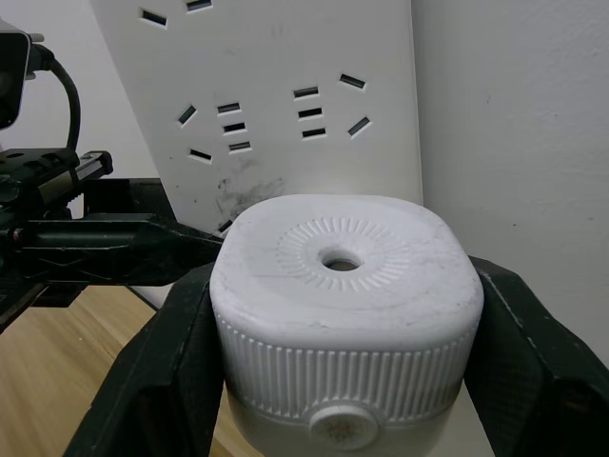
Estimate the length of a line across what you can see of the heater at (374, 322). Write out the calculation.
Actual span ≈ 4.9 cm
Edge pixels: (216, 322), (478, 322)
Apparent span = 478 − 216 = 262 px
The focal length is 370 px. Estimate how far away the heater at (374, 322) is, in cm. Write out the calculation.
Distance = focal length × actual span / apparent span = 370 × 4.9 / 262 = 6.9 cm
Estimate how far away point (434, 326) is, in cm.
6.3
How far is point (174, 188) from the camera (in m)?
0.119
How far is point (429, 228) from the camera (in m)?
0.090
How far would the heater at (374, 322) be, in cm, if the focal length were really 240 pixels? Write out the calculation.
Distance = focal length × actual span / apparent span = 240 × 4.9 / 262 = 4.5 cm
